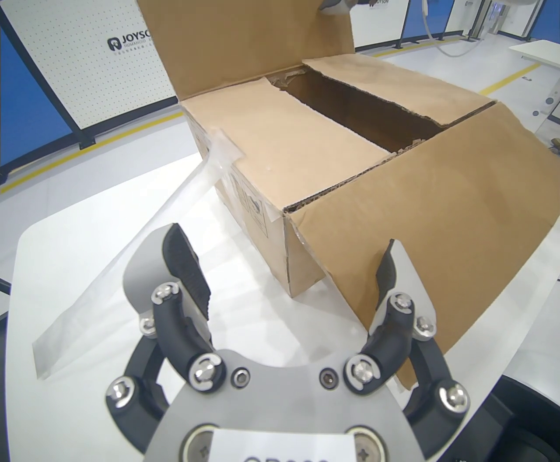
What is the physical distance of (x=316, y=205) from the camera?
0.466 ft

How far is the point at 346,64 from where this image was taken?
299 mm

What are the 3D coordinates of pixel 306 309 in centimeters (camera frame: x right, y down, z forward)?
(2.5, 9.6, 25.5)

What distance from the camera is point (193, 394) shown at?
0.189 feet

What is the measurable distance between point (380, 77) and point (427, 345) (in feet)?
1.045

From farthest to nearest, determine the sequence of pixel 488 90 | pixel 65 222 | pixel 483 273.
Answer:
1. pixel 488 90
2. pixel 65 222
3. pixel 483 273

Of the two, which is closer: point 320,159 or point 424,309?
point 424,309

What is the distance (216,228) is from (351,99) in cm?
30.4

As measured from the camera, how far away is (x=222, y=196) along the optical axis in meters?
0.326

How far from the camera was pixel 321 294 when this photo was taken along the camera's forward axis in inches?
10.47

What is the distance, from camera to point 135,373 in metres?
0.068

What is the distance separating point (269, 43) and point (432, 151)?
258mm

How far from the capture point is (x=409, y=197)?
0.511 ft

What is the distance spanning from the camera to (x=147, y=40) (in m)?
1.542

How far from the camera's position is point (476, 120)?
0.195 metres

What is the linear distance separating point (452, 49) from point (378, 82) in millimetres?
4908

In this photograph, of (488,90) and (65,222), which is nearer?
(65,222)

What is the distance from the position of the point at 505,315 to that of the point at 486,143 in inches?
8.30

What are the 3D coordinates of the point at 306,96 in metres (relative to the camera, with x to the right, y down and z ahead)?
(0.034, -0.224, 0.343)

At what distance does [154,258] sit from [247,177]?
0.322 ft

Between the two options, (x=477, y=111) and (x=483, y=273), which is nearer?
(x=483, y=273)

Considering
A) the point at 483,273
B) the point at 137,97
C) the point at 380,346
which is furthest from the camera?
the point at 137,97

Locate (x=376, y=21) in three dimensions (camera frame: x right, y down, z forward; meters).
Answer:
(1.219, -2.838, 2.605)
